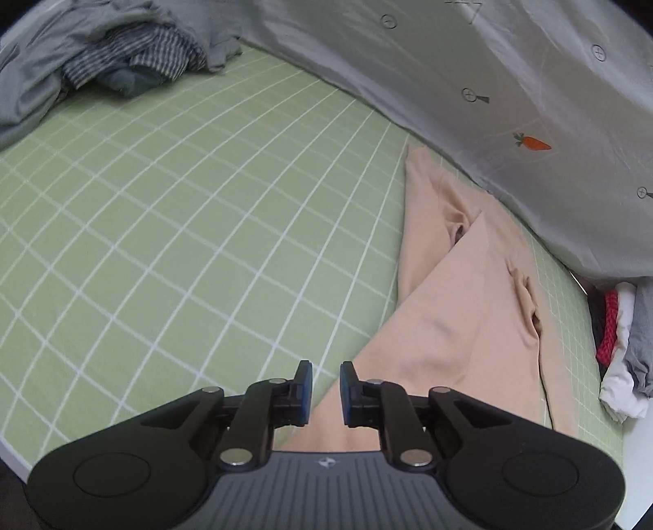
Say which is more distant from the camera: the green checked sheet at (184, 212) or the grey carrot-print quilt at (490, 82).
the grey carrot-print quilt
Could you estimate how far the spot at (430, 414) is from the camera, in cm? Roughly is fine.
roughly 9 cm
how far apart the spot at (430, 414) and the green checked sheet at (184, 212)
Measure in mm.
roughly 244 mm
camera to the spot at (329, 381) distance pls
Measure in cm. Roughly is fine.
roughly 23 cm
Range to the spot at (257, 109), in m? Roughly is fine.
roughly 0.34 m
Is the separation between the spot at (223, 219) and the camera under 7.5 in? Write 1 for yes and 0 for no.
0
